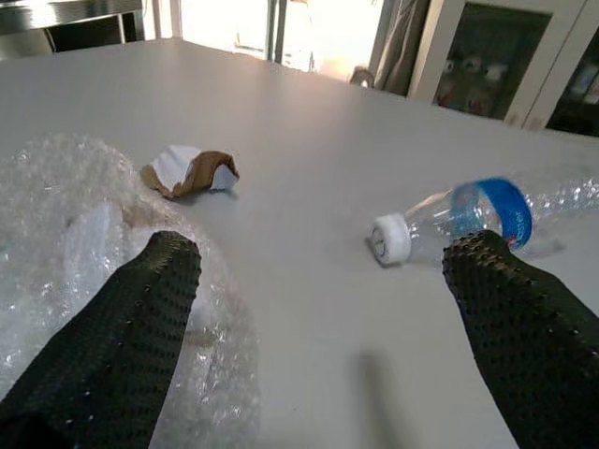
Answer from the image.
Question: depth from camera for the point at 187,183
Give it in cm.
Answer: 26.2 centimetres

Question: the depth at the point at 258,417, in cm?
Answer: 15.0 centimetres

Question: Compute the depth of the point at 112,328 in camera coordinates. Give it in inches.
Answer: 2.4 inches

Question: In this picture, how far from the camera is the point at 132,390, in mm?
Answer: 64 millimetres

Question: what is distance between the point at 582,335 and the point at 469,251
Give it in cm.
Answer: 3.4 centimetres

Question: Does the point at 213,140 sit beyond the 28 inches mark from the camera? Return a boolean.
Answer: false

